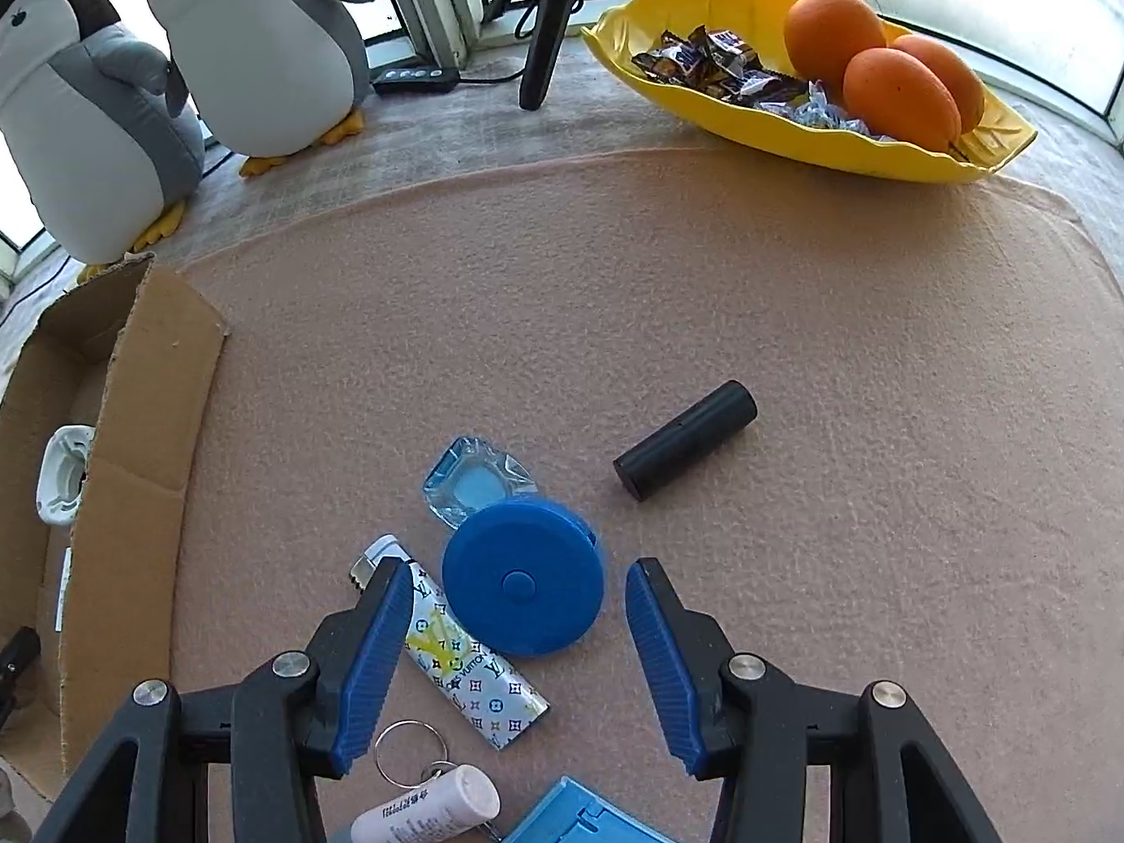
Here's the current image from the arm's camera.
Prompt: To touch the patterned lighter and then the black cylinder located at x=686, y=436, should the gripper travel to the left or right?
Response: Right.

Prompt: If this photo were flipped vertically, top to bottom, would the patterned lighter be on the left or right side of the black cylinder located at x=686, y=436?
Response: Left.

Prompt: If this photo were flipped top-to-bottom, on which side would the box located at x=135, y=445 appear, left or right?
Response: Left.

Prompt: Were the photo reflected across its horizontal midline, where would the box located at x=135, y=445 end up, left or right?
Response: Left.

